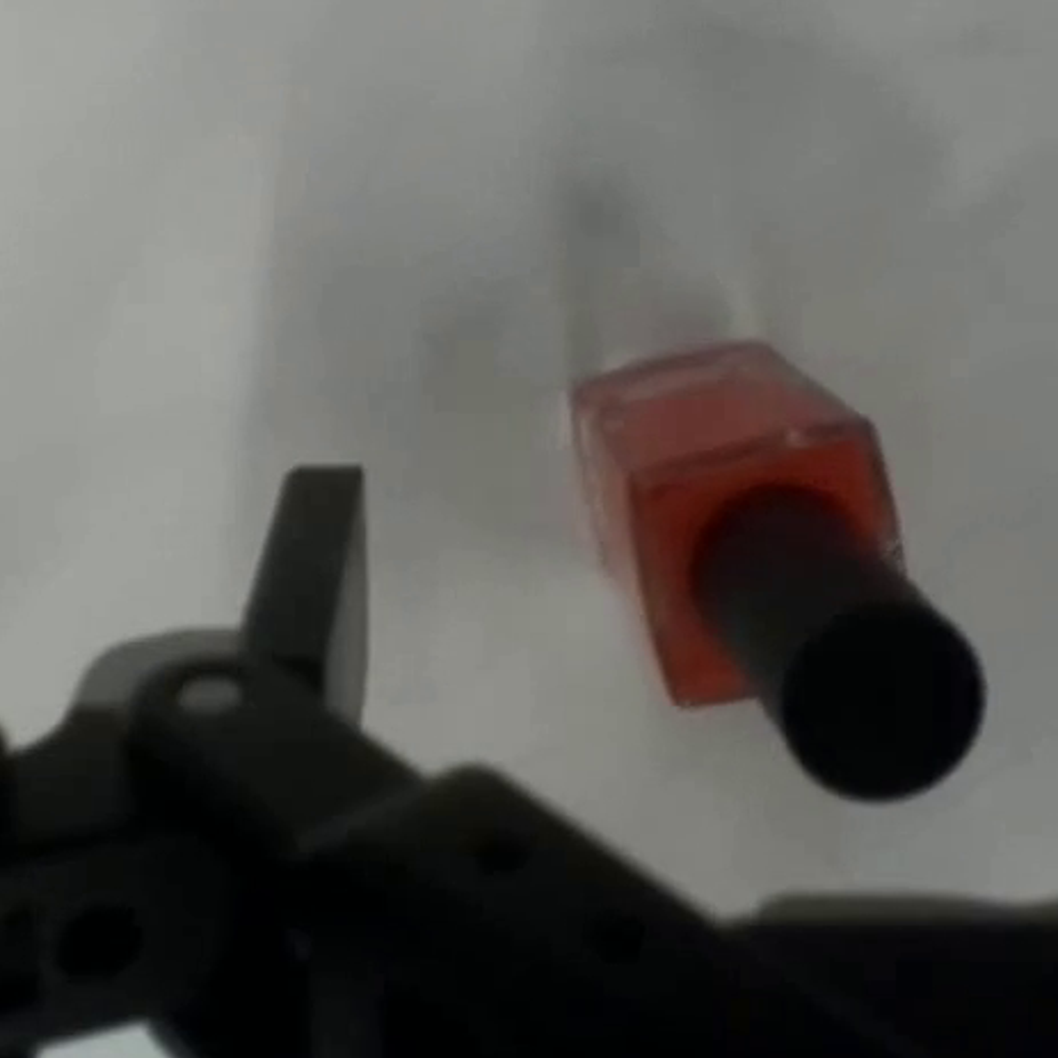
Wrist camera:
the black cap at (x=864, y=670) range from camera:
137 millimetres.
